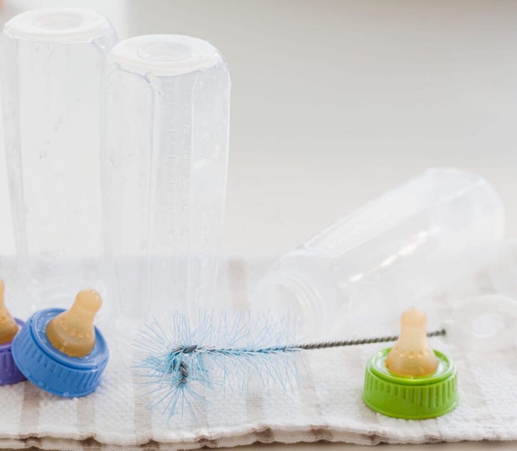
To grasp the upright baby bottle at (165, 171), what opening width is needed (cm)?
Side to side, the width of the upright baby bottle at (165, 171) is about 5.8cm.
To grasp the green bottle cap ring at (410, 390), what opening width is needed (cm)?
Side to side, the width of the green bottle cap ring at (410, 390) is about 4.3cm.
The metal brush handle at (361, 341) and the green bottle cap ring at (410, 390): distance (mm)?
The vector from the metal brush handle at (361, 341) to the green bottle cap ring at (410, 390) has a length of 52mm.
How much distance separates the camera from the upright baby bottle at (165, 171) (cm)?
The upright baby bottle at (165, 171) is at a depth of 75.1cm.
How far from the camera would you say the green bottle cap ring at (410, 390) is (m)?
The distance from the camera to the green bottle cap ring at (410, 390) is 0.707m.
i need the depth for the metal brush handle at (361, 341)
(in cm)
The distance from the camera to the metal brush handle at (361, 341) is 75.1cm.
